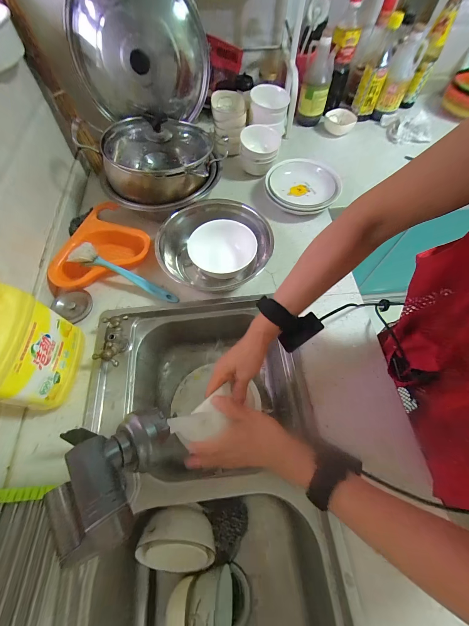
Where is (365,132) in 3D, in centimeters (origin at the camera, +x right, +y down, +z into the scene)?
(44.5, -61.5, 83.4)

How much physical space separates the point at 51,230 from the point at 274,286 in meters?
0.540

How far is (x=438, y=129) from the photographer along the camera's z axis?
30.83 inches

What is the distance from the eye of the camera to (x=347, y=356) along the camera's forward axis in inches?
19.11

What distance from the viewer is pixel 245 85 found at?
2.506 feet

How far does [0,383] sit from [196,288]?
1.115ft

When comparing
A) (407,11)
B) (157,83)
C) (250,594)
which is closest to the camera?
(250,594)

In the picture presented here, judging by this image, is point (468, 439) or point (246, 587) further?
point (246, 587)

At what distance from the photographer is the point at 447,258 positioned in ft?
0.930

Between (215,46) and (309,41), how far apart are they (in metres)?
0.273

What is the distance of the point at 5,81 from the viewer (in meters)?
0.496

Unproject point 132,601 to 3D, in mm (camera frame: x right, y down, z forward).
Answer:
(-211, 598, 508)

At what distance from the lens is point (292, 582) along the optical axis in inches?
18.22

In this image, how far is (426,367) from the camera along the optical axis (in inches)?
15.58

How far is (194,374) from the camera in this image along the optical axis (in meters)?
0.589

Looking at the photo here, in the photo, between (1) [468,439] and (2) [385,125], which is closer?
(1) [468,439]

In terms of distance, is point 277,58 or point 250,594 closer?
point 250,594

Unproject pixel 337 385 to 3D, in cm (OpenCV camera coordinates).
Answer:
(19.3, 13.6, 46.1)

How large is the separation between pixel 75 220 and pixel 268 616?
92.8 centimetres

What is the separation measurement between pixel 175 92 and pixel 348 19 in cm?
51.3

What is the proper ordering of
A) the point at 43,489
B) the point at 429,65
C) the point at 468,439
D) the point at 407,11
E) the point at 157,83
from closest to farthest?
the point at 468,439
the point at 43,489
the point at 157,83
the point at 407,11
the point at 429,65

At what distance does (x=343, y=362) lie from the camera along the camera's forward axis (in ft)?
1.576

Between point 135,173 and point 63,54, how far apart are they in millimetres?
342
